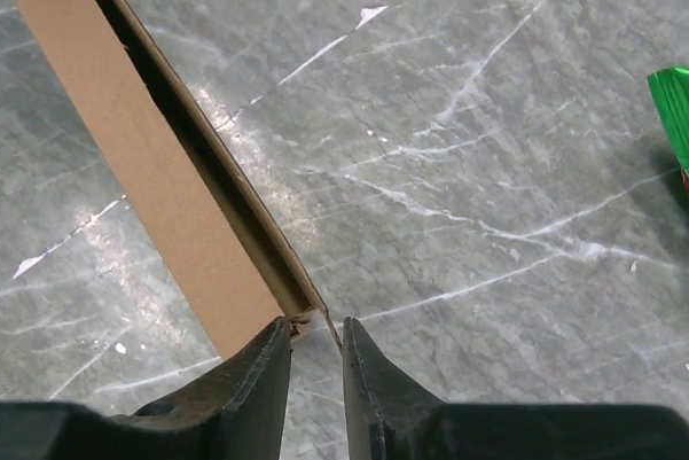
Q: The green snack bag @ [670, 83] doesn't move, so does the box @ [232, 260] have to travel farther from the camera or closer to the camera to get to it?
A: farther
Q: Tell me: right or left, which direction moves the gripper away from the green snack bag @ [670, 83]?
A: left
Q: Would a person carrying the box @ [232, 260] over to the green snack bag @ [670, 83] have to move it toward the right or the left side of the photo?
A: right
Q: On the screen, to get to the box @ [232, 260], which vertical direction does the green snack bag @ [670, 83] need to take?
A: down
